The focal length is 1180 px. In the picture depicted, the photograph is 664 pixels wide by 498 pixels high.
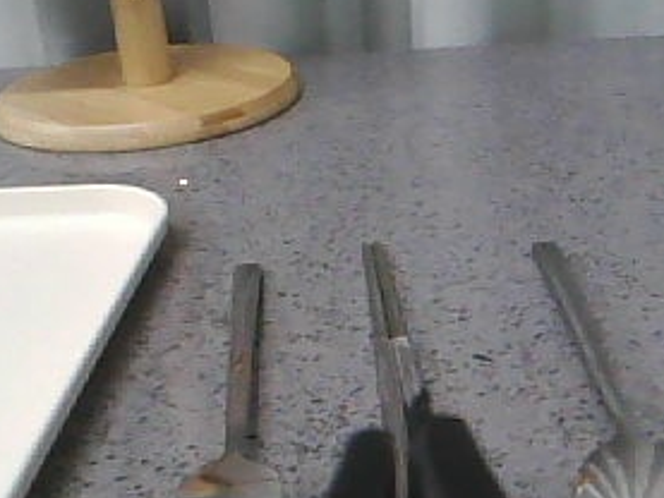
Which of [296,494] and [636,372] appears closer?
[296,494]

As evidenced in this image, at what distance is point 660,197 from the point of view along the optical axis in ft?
1.432

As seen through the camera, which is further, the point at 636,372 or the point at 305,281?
the point at 305,281

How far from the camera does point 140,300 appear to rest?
39.1cm

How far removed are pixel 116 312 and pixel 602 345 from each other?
144 mm

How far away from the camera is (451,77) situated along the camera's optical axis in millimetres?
598

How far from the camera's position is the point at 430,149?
504 mm

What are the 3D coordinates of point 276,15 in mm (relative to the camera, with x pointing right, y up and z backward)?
(-31, 131, -655)

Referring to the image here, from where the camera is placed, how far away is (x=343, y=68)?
2.049ft

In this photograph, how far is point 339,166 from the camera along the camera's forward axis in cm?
49.1

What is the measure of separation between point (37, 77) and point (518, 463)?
400 mm

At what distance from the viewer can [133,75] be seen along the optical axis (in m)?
0.579

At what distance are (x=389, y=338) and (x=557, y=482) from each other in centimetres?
8.1

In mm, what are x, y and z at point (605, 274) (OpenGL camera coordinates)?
(89, -8, -383)

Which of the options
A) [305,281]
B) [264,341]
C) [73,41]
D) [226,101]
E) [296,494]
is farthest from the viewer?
[73,41]

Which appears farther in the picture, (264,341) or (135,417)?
(264,341)

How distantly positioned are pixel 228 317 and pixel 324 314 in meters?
0.031

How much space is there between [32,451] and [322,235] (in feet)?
0.540

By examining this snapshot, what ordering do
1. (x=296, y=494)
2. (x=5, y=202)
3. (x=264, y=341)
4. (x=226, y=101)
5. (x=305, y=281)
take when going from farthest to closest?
(x=226, y=101), (x=5, y=202), (x=305, y=281), (x=264, y=341), (x=296, y=494)

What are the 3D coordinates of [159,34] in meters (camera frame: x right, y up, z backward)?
(-0.084, 0.104, -0.575)

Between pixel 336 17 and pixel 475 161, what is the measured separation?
210 millimetres

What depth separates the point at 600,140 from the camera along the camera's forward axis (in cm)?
49.8

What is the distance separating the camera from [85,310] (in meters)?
0.385
